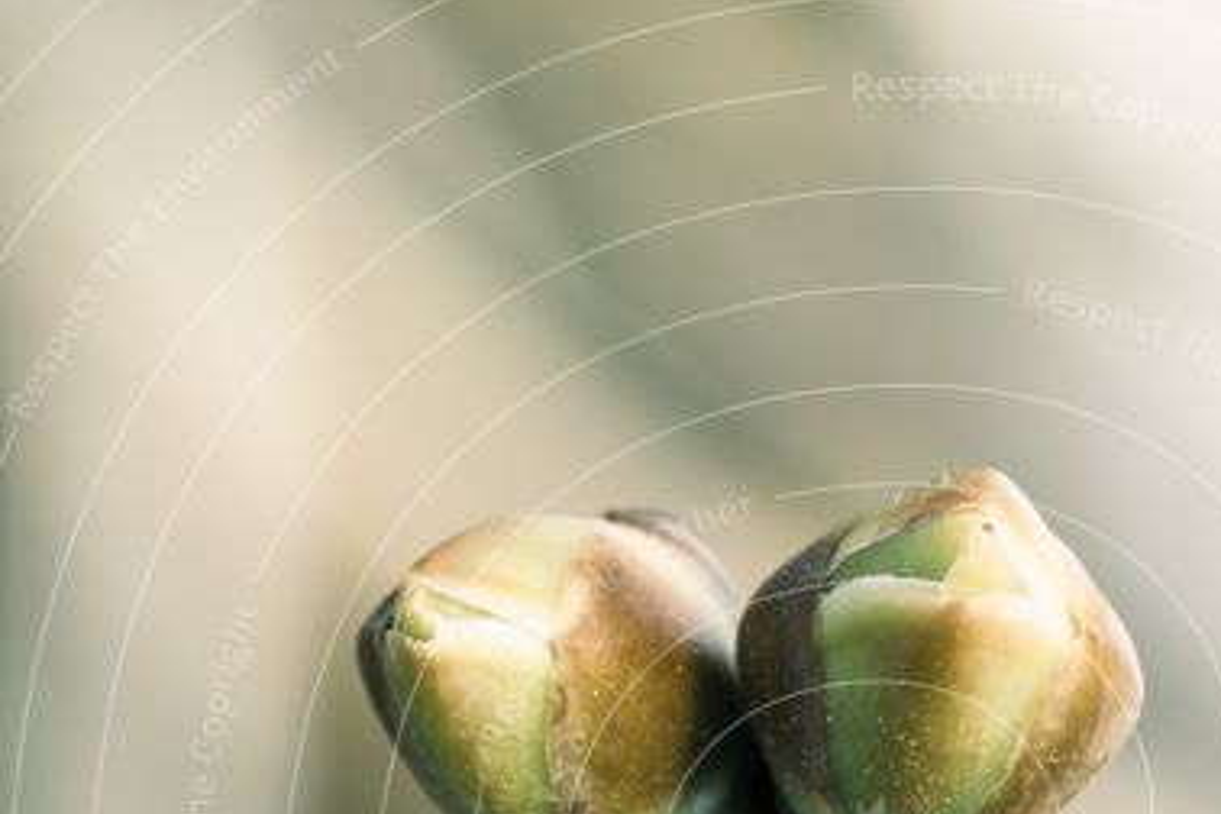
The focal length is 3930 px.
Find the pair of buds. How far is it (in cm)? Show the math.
Position in the image: (754, 702)
Edges: (379, 709), (1141, 696)
Apparent span = sqrt((1141 - 379)^2 + (709 - 696)^2) = 762 px
Physical span ≈ 1.6 cm
Depth = focal length * physical span / apparent span = 3930 * 1.6 / 762 = 8.3 cm
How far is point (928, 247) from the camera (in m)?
0.117
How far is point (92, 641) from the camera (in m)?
0.118
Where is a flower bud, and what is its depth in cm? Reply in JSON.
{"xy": [935, 692], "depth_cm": 8.1}
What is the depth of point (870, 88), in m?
0.117
